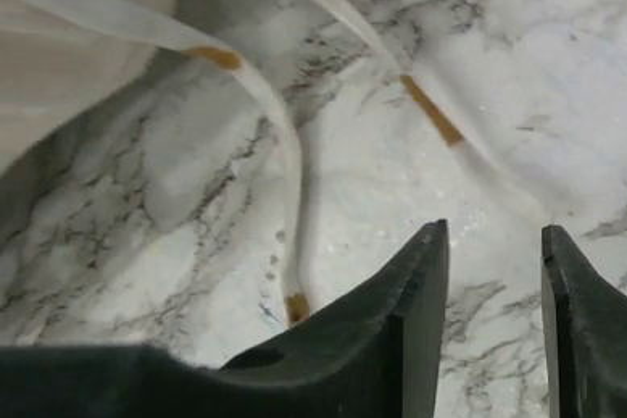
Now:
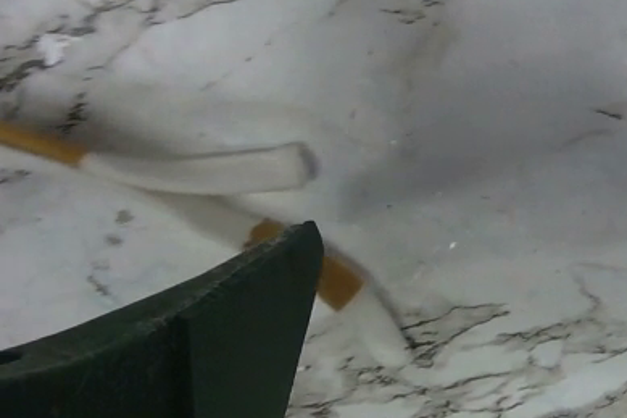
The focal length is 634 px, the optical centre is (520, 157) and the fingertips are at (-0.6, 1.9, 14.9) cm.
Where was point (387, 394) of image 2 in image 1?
[442, 369]
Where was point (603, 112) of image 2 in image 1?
[521, 128]
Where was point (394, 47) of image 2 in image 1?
[393, 122]
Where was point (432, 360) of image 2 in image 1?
[464, 335]
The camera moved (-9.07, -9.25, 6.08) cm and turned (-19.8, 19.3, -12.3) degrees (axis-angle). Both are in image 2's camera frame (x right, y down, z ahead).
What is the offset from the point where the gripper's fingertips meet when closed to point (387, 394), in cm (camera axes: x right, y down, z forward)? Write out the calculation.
Same point in image 1: (442, 369)
Lens distortion: small
With the camera's turn undone = (442, 369) rotated by (19.8, -19.3, 12.3) degrees = (192, 106)
Shift in y = 106 - 394 = -288 px
Pixels from centre = 106 - 157 = -51 px
Depth = (focal length * move down - pixels from centre * move ahead) / shift = (634 * (-9.25) - (-51) * 6.08) / (-288) = (-5864.5 - (-310.08)) / (-288) = -5554.42 / (-288) = 19.3 cm
Right of the camera = (x - centre x) * depth / focal length = (387 - 520) * 19.3 / 634 = -4.0 cm
Down from the camera = (y - centre y) * depth / focal length = (394 - 157) * 19.3 / 634 = 7.2 cm
From the fingertips = (right, down, depth) - fingertips = (-4.0, 7.2, 19.3) - (-0.6, 1.9, 14.9) = (-3.4, 5.3, 4.4) cm
If I closed now, would that point be between the fingertips? no
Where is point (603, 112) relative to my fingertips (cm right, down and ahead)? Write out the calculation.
Same point in image 1: (521, 128)
Lens distortion: small
With the camera's turn undone = (521, 128) rotated by (19.8, -19.3, 12.3) degrees = (323, -138)
Shift in x = 323 - 603 = -280 px
Pixels from centre = 323 - 520 = -197 px
Depth = (focal length * move right - pixels from centre * move ahead) / shift = (634 * (-9.07) - (-197) * 6.08) / (-280) = (-5750.38 - (-1197.76)) / (-280) = -4552.62 / (-280) = 16.3 cm
Right of the camera = (x - centre x) * depth / focal length = (603 - 520) * 16.3 / 634 = 2.1 cm
Down from the camera = (y - centre y) * depth / focal length = (112 - 157) * 16.3 / 634 = -1.2 cm
From the fingertips = (right, down, depth) - fingertips = (2.1, -1.2, 16.3) - (-0.6, 1.9, 14.9) = (2.7, -3.1, 1.4) cm
If I closed now, would that point be between the fingertips? no
